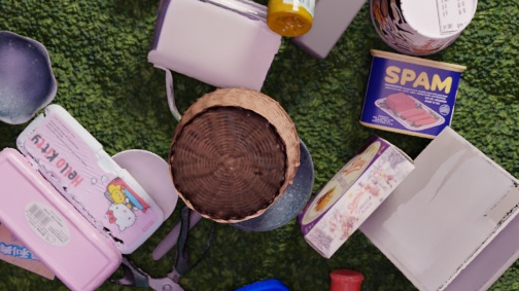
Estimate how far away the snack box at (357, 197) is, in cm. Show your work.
Edge pixels: (399, 148), (309, 244)
Physical size: about 15.8 cm
Size in pixels = sqrt((399 - 309)^2 + (244 - 148)^2) = 132 px
Focal length: about 940 px
Distance from the camera = focal length * physical size / size in pixels = 940 * 15.8 / 132 = 112.5 cm
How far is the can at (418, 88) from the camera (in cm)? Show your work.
Edge pixels: (366, 85), (455, 102)
Physical size: about 11.1 cm
Size in pixels = sqrt((455 - 366)^2 + (102 - 85)^2) = 91 px
Distance from the camera = focal length * physical size / size in pixels = 940 * 11.1 / 91 = 114.7 cm
